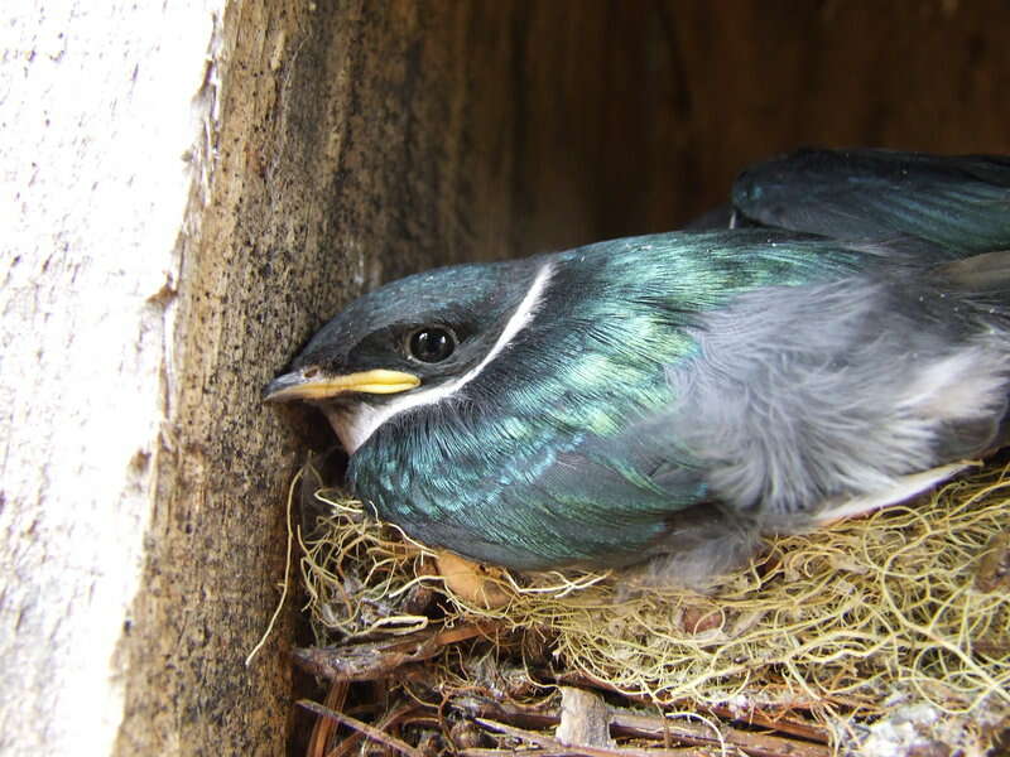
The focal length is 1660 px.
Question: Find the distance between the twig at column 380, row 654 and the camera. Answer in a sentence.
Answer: From the viewpoint of this photo, the twig at column 380, row 654 is 0.16m away.

